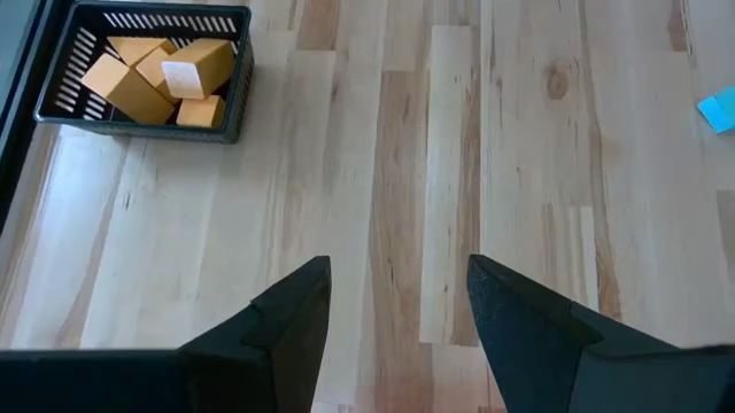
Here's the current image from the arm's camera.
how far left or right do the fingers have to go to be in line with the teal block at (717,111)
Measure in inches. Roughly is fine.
right 11 in

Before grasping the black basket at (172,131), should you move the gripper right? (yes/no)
no

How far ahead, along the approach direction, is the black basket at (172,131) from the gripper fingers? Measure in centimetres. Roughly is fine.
approximately 19 cm

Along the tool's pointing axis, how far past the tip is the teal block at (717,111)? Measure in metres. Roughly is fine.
approximately 0.21 m

